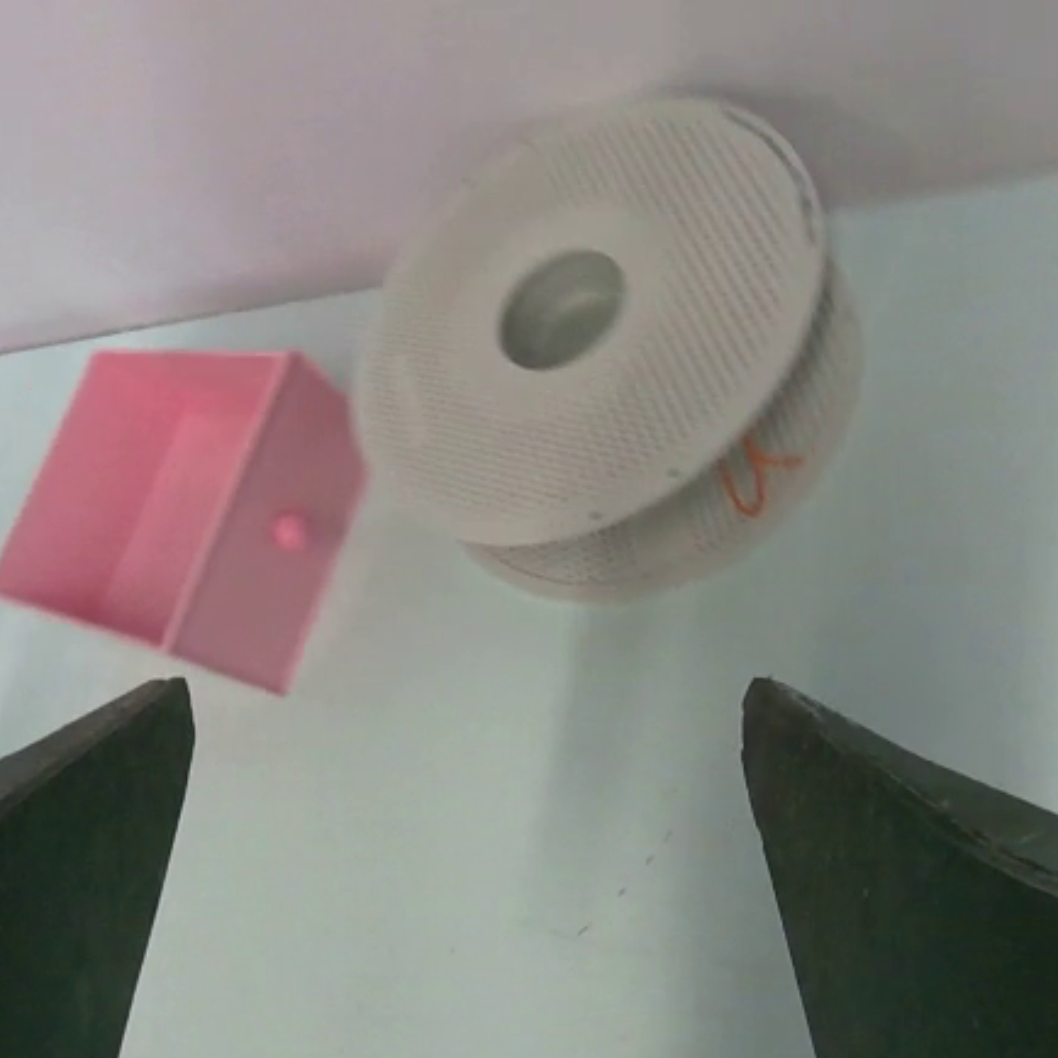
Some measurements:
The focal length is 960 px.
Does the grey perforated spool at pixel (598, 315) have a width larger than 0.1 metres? yes
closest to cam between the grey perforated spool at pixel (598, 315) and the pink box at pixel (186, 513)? the grey perforated spool
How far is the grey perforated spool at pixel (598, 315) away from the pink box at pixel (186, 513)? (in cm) about 28.2 centimetres
